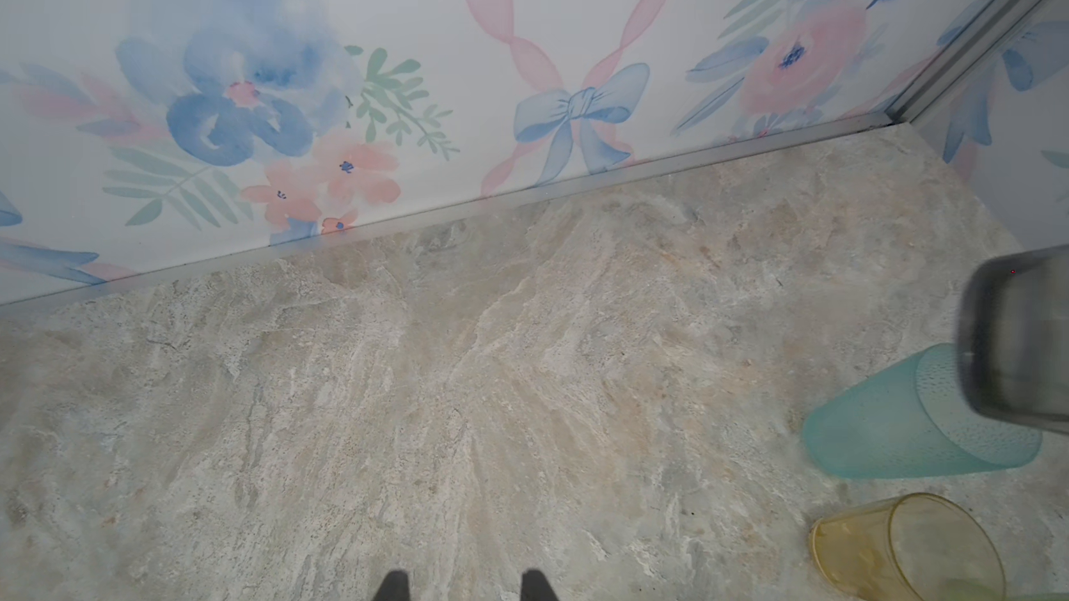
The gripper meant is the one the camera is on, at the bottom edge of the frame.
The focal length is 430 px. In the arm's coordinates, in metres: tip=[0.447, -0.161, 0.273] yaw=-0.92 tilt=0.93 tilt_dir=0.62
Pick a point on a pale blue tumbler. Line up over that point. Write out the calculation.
Pale blue tumbler: at (899, 427)
Going straight down, the gripper lands at: (455, 576)
Error right in the image ≈ 0.306 m
Error up in the image ≈ 0.087 m
Image right, in the arm's axes = (cos(yaw), sin(yaw)) = (cos(-0.92), sin(-0.92)) = (0.606, -0.796)
Image up, in the arm's axes = (-sin(yaw), cos(yaw)) = (0.796, 0.606)
Move = error right × image right + error up × image up = 0.306 × (0.606, -0.796) + 0.087 × (0.796, 0.606) = (0.255, -0.191) m
New position = tip + move = (0.447, -0.161) + (0.255, -0.191) = (0.702, -0.352) m
Distance to move = √(0.255² + (-0.191)²) = 0.319 m
Lined up to begin with (within 0.02 m)? 0.319 ≥ 0.02, so no
